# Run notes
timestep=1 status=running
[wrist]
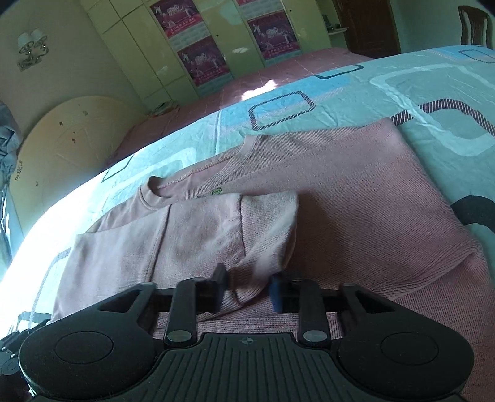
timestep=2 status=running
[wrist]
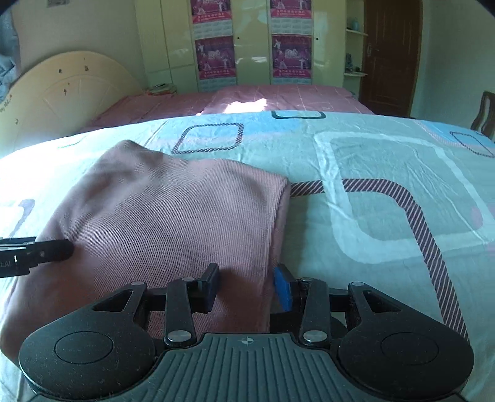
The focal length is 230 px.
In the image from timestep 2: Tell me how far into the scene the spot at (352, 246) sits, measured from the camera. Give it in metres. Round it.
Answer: It's roughly 0.2 metres from the lens.
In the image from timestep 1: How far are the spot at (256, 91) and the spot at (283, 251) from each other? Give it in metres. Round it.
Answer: 1.3 metres or so.
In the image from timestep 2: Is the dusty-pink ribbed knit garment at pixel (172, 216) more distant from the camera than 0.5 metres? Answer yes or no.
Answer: No
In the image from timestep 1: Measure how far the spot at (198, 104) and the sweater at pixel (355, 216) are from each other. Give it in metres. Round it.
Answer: Somewhere around 1.8 metres.
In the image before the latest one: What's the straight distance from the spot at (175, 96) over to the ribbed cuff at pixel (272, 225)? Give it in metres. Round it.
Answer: Roughly 2.6 metres in a straight line.
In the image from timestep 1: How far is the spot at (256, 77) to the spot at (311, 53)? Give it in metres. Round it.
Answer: It comes to 0.5 metres.
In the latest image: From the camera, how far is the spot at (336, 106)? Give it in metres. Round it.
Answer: Maybe 1.1 metres.
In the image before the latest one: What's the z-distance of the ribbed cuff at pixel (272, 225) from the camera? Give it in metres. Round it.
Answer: 0.2 metres.
